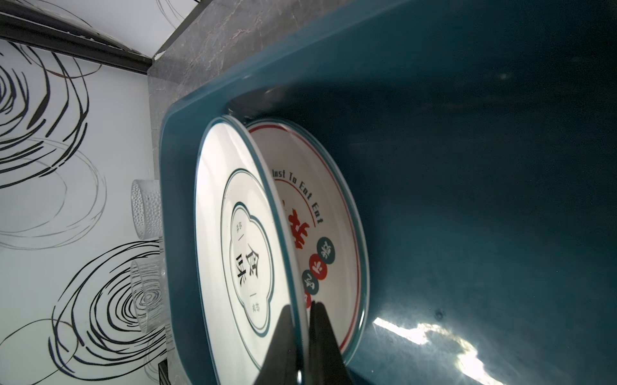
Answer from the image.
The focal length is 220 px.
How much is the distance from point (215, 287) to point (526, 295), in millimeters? 224mm
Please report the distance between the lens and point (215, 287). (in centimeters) 21.2cm
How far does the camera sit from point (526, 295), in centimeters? 9.5cm
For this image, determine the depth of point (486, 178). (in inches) 4.0in
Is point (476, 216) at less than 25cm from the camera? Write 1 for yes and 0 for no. 1
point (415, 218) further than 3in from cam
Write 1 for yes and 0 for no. 1
